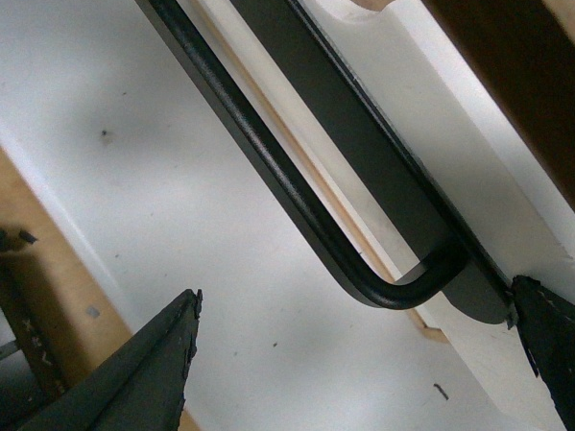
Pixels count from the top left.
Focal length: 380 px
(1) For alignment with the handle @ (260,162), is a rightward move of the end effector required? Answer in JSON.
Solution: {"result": false}
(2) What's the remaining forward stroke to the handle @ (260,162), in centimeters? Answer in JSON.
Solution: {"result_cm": 0.9}
